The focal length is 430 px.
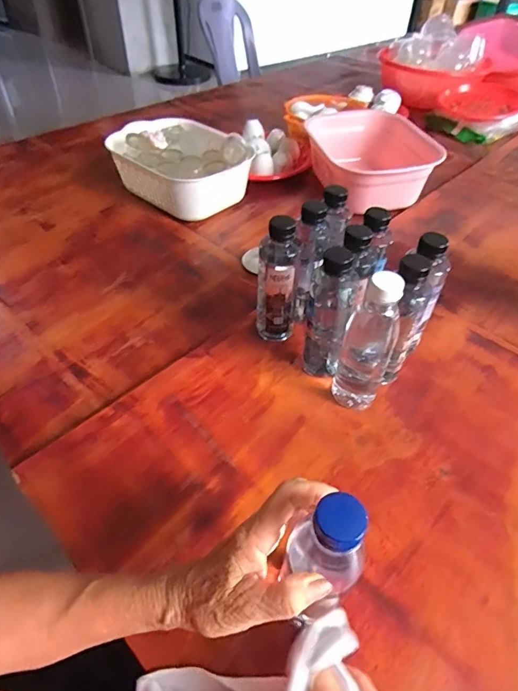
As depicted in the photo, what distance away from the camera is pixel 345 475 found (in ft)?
1.545

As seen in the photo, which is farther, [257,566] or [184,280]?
[184,280]

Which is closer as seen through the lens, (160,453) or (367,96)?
(160,453)

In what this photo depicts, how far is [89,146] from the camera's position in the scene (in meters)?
1.099

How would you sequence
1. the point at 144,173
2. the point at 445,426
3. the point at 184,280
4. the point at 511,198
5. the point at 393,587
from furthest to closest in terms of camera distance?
the point at 511,198 → the point at 144,173 → the point at 184,280 → the point at 445,426 → the point at 393,587

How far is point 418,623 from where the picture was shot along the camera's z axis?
376 millimetres

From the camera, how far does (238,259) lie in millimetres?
778

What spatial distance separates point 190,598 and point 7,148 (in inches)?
47.82

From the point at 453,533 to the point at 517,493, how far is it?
0.092 m

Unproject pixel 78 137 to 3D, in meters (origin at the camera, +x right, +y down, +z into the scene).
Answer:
(-0.473, -0.542, 1.122)

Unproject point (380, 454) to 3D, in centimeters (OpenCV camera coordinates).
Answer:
(13.9, 12.4, 49.0)

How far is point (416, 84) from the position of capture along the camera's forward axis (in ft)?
4.447

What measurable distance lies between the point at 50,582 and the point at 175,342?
1.191 ft

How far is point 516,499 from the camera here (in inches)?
17.96

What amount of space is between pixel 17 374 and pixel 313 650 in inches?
19.33

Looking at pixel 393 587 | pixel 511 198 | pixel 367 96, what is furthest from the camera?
pixel 367 96

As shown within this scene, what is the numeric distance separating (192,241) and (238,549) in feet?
2.065

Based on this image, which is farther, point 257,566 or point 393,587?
point 393,587

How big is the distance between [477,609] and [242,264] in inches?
23.07

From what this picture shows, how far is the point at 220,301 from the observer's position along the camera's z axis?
68.4cm

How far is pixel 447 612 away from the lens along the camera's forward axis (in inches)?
15.06

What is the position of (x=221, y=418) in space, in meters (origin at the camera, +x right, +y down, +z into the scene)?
(-0.045, 0.087, 0.516)

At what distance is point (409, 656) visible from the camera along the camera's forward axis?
1.180 feet
